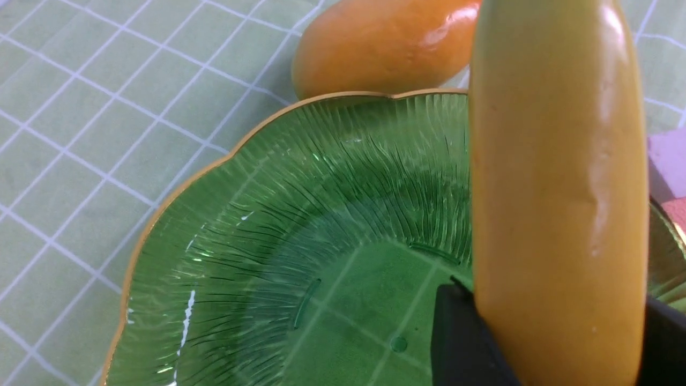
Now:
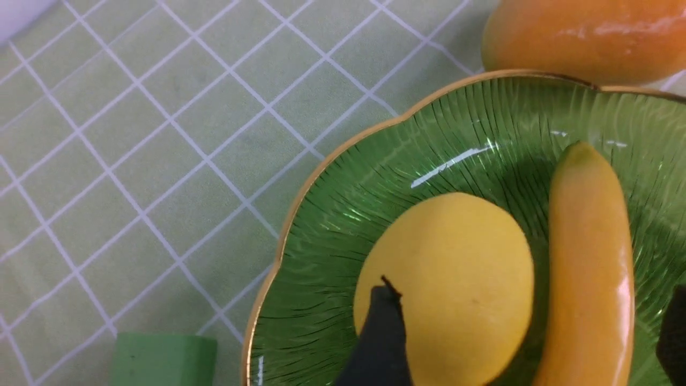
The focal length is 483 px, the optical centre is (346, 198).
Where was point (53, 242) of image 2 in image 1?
out of view
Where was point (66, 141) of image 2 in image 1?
out of view
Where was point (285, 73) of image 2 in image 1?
[121, 142]
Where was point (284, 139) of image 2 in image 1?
[127, 203]
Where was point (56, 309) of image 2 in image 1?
out of view
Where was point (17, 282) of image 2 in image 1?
out of view
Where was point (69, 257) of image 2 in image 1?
out of view
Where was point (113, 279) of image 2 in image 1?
out of view
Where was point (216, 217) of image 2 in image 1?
[67, 296]
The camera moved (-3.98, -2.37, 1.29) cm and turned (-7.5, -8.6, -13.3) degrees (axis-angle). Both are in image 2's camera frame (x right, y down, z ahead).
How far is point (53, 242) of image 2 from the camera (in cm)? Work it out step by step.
In image 1: out of view, so can't triangulate
Depth by eye ~ 26.9 cm
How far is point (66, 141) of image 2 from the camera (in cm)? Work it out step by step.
In image 1: out of view, so can't triangulate
Depth by eye ~ 29.5 cm
